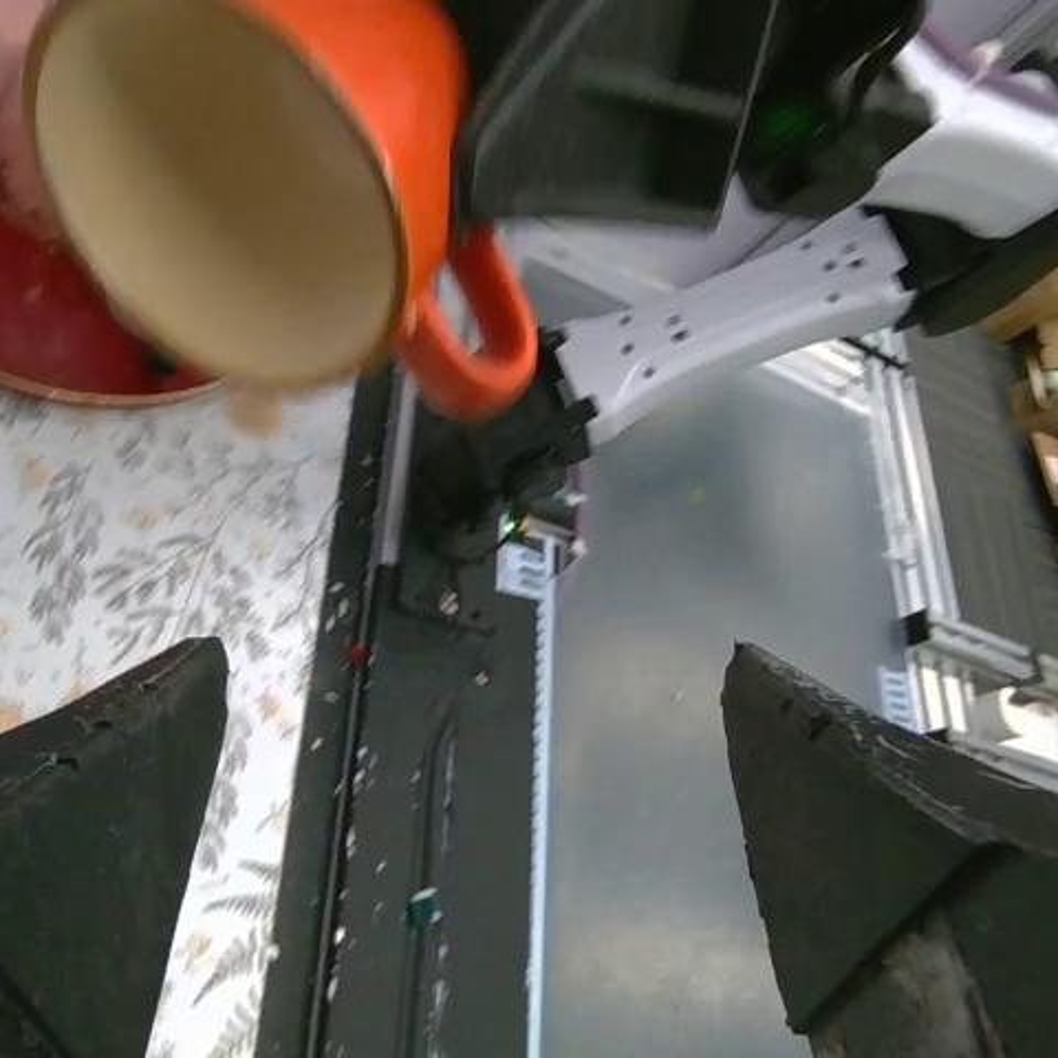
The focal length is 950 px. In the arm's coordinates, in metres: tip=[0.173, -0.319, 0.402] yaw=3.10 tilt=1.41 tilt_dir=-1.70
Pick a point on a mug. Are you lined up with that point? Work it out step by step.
Mug: at (239, 120)
Going straight down, the gripper lands at: (82, 931)
Error right in the image ≈ -0.054 m (measured in the arm's xy plane; from this camera angle, the point appears right of the landing spot)
Error up in the image ≈ 0.054 m
Image right, in the arm's axes = (cos(yaw), sin(yaw)) = (cos(3.10), sin(3.10)) = (-0.999, 0.042)
Image up, in the arm's axes = (-sin(yaw), cos(yaw)) = (-0.042, -0.999)
Move = error right × image right + error up × image up = -0.054 × (-0.999, 0.042) + 0.054 × (-0.042, -0.999) = (0.052, -0.056) m
New position = tip + move = (0.173, -0.319) + (0.052, -0.056) = (0.225, -0.375) m
Distance to move = √(0.052² + (-0.056)²) = 0.076 m
Lined up (within 0.02 m)? 0.076 ≥ 0.02, so no
